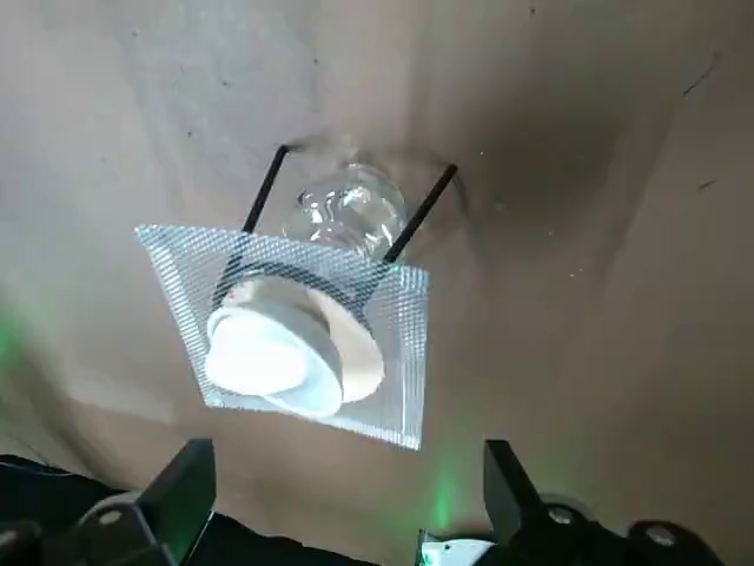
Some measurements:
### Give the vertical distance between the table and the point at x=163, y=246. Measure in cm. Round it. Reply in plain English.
Its height is 13 cm.

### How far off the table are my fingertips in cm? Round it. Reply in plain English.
I'd estimate 18 cm.

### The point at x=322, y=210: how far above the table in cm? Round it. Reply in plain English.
It's 4 cm up.

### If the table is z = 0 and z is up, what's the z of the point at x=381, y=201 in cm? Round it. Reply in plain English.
It's 2 cm up.

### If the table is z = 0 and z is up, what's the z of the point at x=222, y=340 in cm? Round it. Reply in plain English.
It's 15 cm up.

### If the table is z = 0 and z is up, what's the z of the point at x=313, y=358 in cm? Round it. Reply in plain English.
Its height is 14 cm.

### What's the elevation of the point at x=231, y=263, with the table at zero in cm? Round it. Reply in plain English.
Its height is 12 cm.

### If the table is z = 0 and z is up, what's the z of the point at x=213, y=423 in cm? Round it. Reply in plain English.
It's 0 cm up.

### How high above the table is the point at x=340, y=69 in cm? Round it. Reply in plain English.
Its height is 0 cm.

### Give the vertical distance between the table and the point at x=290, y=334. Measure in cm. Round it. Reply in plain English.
It's 14 cm up.

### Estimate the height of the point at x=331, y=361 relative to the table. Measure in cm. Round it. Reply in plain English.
Its height is 14 cm.

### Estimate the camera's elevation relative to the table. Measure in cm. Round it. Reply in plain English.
It's 26 cm up.

